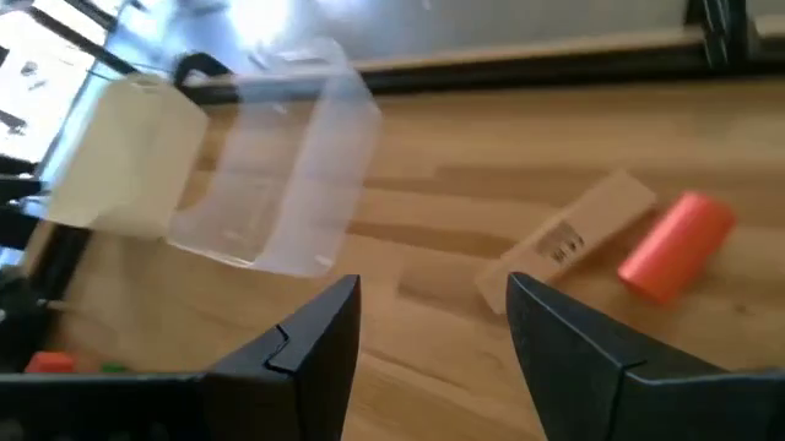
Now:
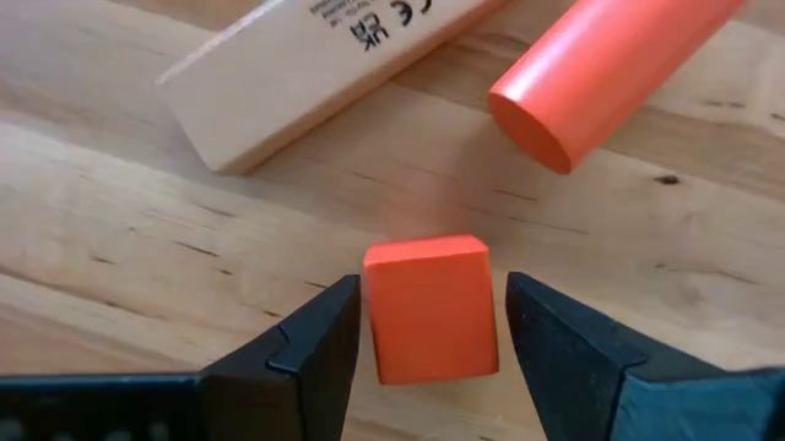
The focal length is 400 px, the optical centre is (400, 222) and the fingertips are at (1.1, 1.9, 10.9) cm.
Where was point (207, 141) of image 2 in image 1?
[496, 303]
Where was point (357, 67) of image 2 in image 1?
[554, 271]
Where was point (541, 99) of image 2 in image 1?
[637, 275]
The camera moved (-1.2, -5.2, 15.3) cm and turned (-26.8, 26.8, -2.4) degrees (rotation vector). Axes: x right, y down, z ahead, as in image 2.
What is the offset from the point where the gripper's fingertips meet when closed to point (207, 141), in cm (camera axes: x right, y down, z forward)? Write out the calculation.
In image 1: (496, 303)
Lens distortion: small
Without the rotation = (496, 303) rotated by (26.8, -26.8, 2.4) degrees = (302, 108)
Parallax in x = 302 - 207 = 95 px
Pixels from centre = 302 - 400 = -98 px
Depth = (focal length * move right - pixels from centre * move ahead) / parallax = (400 * (-1.2) - (-98) * 15.3) / 95 = (-480 - (-1499.4)) / 95 = 1019.4 / 95 = 10.7 cm
Right of the camera = (x - centre x) * depth / focal length = (207 - 400) * 10.7 / 400 = -5.2 cm
Down from the camera = (y - centre y) * depth / focal length = (141 - 222) * 10.7 / 400 = -2.2 cm
Offset = (right, down, depth) - fingertips = (-5.2, -2.2, 10.7) - (1.1, 1.9, 10.9) = (-6.3, -4.1, -0.2) cm
If I closed now, would that point be between the fingertips? no
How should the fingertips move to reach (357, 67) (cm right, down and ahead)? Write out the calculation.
In image 1: (554, 271)
Lens distortion: small, but there's too little parallax to triangulate reliably
Depth ≈ 10.2 cm
Right of the camera = (x - centre x) * depth / focal length = (357 - 400) * 10.2 / 400 = -1.1 cm
Down from the camera = (y - centre y) * depth / focal length = (67 - 222) * 10.2 / 400 = -4.0 cm
Offset = (right, down, depth) - fingertips = (-1.1, -4.0, 10.2) - (1.1, 1.9, 10.9) = (-2.2, -5.9, -0.7) cm
If I closed now, would that point be between the fingertips? no
